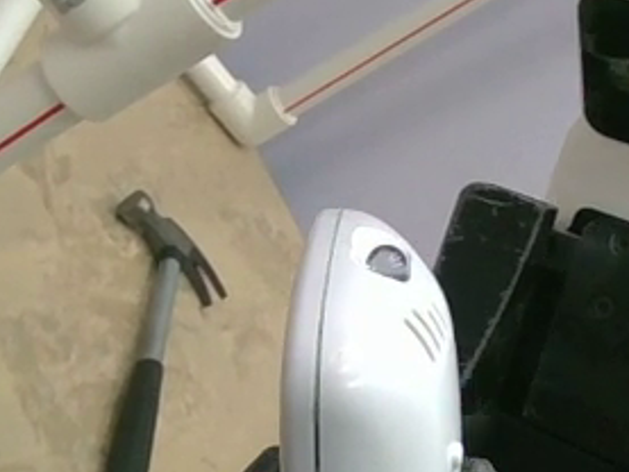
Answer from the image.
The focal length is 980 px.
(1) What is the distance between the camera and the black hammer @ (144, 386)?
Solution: 50.2 centimetres
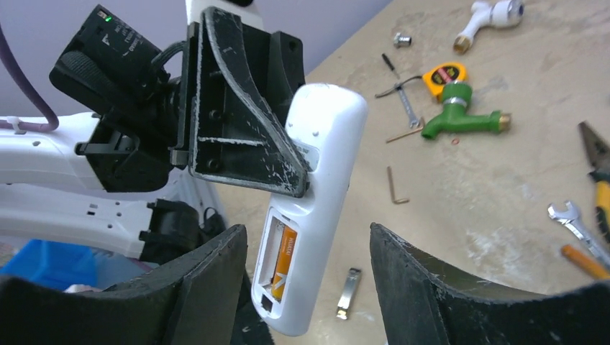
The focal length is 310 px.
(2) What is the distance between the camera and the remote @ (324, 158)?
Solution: 14.7 centimetres
